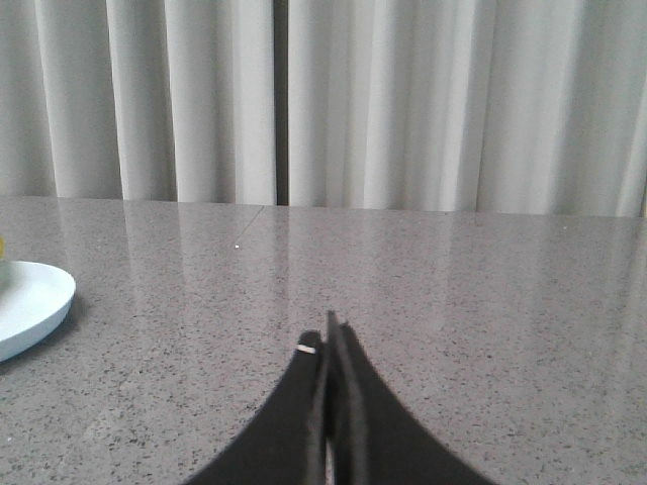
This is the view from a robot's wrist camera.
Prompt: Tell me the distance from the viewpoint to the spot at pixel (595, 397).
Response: 30.6 centimeters from the camera.

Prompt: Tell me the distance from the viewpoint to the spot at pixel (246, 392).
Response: 30.6 centimeters from the camera.

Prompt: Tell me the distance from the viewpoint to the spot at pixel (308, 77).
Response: 71.8 centimeters from the camera.

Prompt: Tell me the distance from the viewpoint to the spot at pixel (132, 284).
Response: 46.1 centimeters from the camera.

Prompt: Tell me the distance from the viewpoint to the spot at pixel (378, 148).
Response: 72.5 centimeters from the camera.

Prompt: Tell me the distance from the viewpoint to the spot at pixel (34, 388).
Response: 30.5 centimeters from the camera.

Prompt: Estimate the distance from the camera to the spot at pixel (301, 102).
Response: The spot at pixel (301, 102) sits about 72.9 centimeters away.

